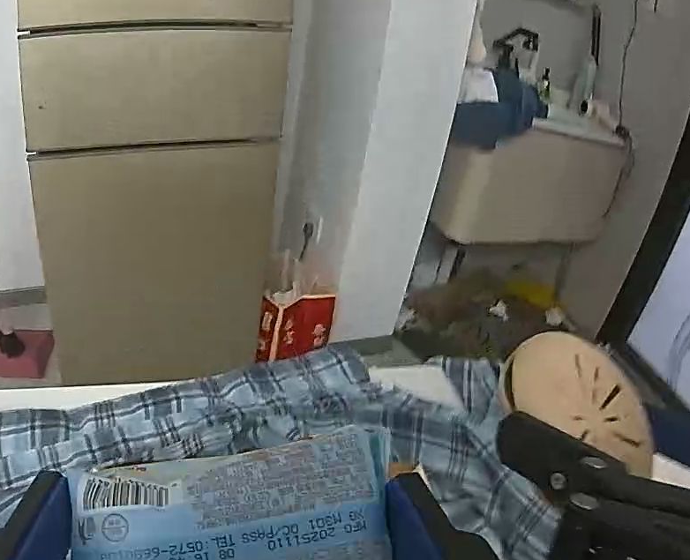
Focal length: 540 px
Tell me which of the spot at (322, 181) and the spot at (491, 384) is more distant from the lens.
the spot at (322, 181)
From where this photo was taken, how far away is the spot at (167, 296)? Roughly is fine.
1.2 m
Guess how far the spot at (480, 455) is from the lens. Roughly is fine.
0.4 m
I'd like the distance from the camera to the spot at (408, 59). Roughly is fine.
1.2 m
